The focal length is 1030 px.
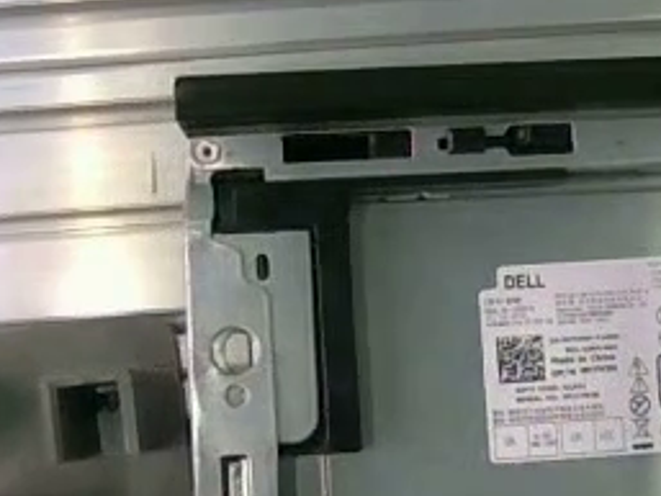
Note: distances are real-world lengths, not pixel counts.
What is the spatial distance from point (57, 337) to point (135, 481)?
6.0 cm

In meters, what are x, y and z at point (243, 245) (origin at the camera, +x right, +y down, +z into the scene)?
(-0.018, 0.000, 0.210)

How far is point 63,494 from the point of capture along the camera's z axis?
1.193 feet

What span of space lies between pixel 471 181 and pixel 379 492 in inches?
2.72

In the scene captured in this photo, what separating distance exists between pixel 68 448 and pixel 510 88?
0.651 feet

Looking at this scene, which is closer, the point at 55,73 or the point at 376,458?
the point at 376,458

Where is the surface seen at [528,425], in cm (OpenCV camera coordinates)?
(4.3, 3.8, 21.7)

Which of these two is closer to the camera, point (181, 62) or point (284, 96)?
point (284, 96)

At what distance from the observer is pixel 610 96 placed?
215 mm

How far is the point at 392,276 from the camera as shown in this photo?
0.221 metres

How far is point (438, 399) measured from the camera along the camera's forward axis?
0.713 feet

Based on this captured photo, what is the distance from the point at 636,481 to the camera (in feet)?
0.705

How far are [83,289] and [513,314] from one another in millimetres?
207

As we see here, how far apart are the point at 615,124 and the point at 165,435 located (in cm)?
21.0

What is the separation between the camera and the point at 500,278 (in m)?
0.221

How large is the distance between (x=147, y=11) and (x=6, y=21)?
5.3 centimetres

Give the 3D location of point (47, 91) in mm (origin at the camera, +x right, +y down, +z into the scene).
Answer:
(-106, -58, 393)

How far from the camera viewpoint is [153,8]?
0.398 m

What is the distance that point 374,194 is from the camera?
22.0 centimetres

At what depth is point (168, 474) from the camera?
0.366 metres

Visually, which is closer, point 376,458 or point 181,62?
point 376,458
